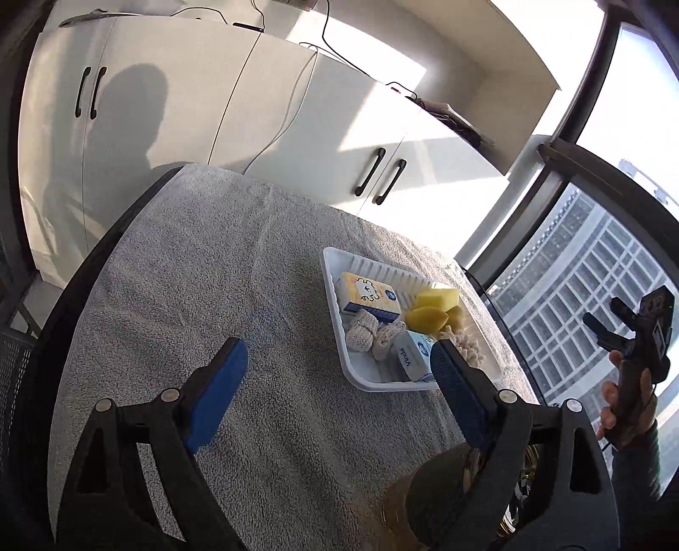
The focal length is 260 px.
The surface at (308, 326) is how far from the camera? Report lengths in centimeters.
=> 26 cm.
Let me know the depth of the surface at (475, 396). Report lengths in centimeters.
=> 7 cm.
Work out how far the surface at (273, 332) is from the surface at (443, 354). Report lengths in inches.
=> 7 in.
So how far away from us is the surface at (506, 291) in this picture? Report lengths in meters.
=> 0.91 m.
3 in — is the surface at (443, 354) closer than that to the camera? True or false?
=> False.
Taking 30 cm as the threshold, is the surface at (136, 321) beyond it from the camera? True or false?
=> False.
